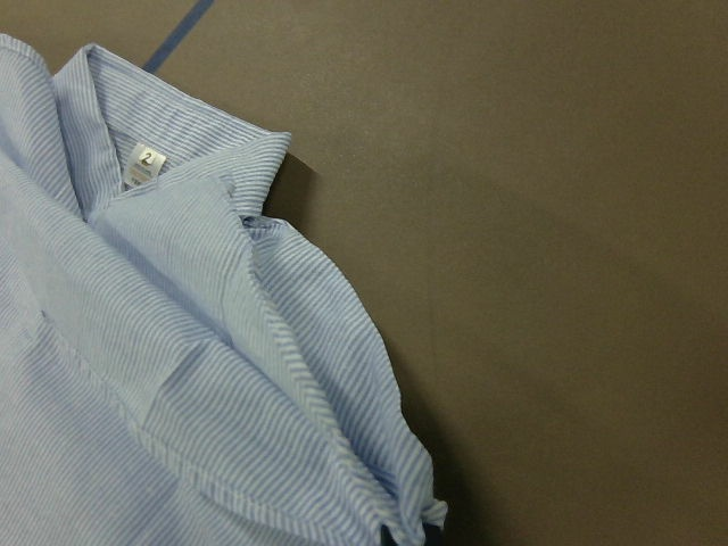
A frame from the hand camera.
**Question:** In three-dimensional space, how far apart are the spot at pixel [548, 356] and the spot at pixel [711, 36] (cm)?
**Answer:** 15.4 centimeters

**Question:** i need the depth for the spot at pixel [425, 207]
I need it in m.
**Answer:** 0.240 meters

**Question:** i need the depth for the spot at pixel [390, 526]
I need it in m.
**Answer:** 0.155 meters

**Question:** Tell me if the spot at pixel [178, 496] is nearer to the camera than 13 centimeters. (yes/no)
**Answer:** no

